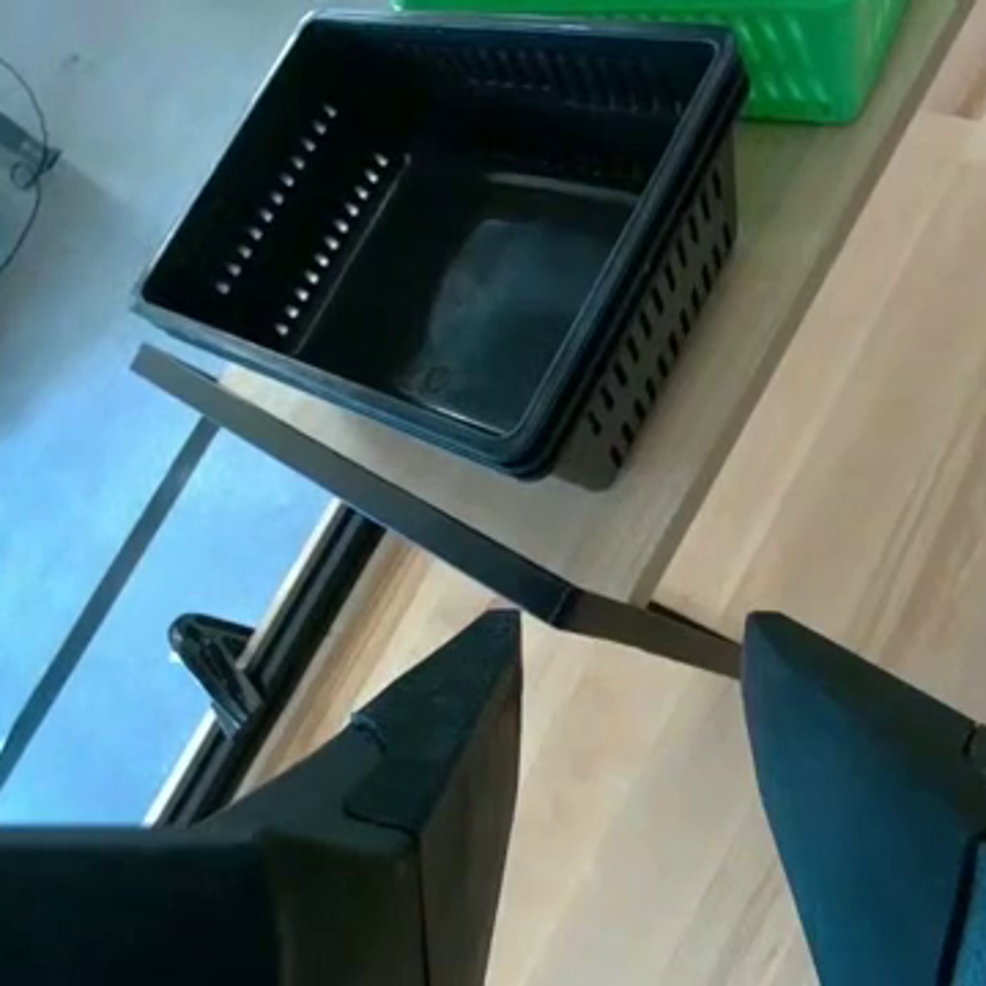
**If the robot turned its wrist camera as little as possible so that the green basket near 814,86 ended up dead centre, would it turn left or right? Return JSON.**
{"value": "right"}

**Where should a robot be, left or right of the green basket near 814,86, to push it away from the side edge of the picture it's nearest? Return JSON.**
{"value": "right"}

